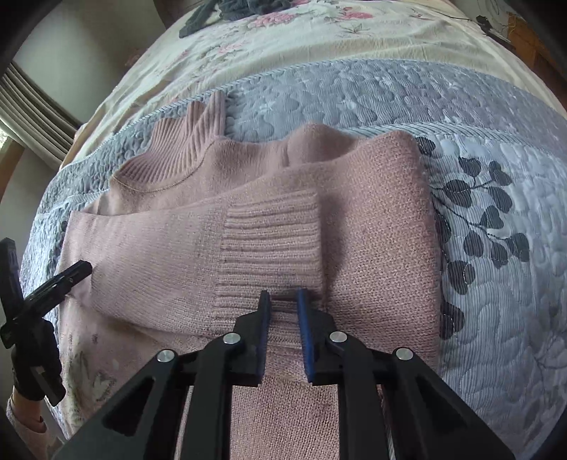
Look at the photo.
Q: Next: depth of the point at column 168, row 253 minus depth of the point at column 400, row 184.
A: 5.9 cm.
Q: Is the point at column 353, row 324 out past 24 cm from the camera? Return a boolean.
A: False
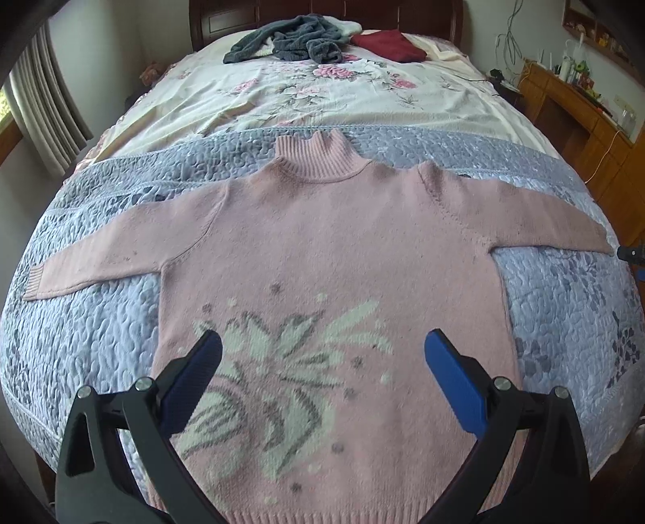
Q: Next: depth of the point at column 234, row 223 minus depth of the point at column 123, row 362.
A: 12.8 cm.
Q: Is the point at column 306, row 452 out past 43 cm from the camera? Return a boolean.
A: False
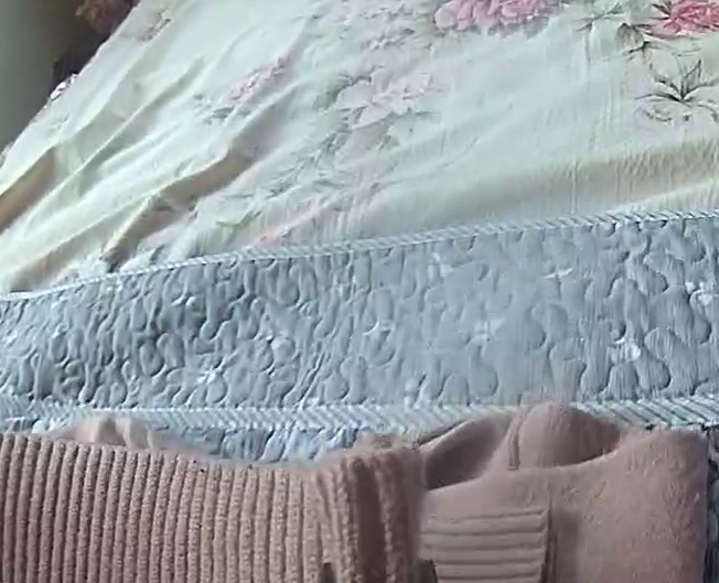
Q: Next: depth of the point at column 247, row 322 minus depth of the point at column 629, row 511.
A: 27.0 cm.
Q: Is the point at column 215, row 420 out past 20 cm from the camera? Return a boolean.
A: True
